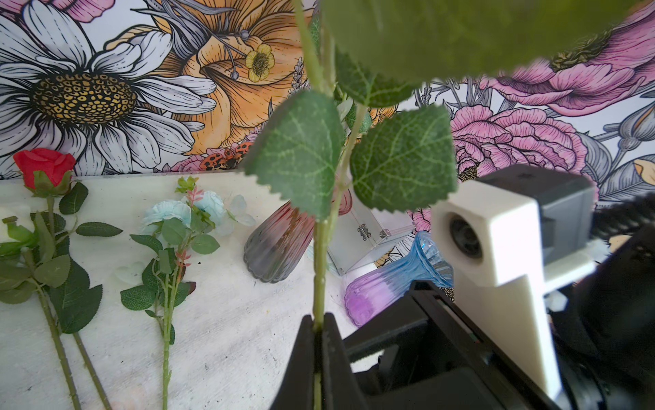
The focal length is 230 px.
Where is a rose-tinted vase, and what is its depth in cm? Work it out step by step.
Position in the image: (278, 242)
Edge pixels: (256, 228), (300, 258)
Span in the image = sqrt((300 - 256)^2 + (258 - 228)^2) = 53 px
Physical span ≈ 9.2 cm
Depth = focal length * physical span / span in the image = 230 * 9.2 / 53 = 39.9 cm
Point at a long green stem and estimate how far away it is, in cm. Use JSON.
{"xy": [76, 335], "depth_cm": 26.1}
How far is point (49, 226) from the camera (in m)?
0.297
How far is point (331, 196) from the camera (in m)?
0.071
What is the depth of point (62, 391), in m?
0.233
